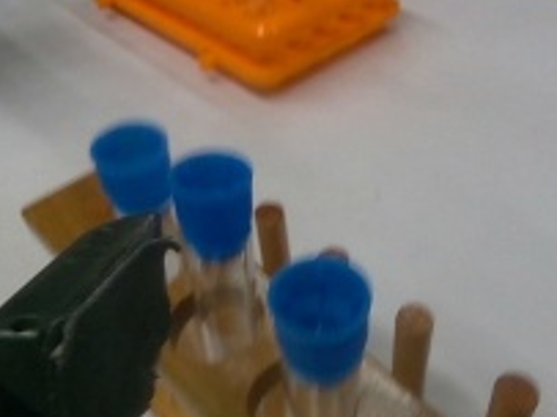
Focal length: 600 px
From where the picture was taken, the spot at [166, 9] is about 40.8 centimetres away.
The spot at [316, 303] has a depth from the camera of 9.6 centimetres.
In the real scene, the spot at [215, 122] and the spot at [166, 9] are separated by 10.9 centimetres, point to point.
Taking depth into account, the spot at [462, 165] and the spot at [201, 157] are 20.6 centimetres apart.
